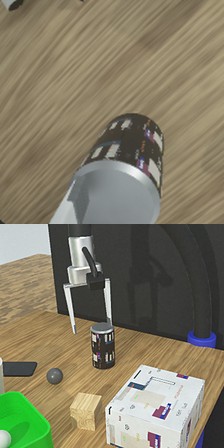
The distance between the lens and the can at pixel (124, 177) is 6.7 inches.
The distance between the lens and the point at (207, 61) is 10.1 inches.
The distance between the lens and the point at (27, 76) is 11.8 inches.
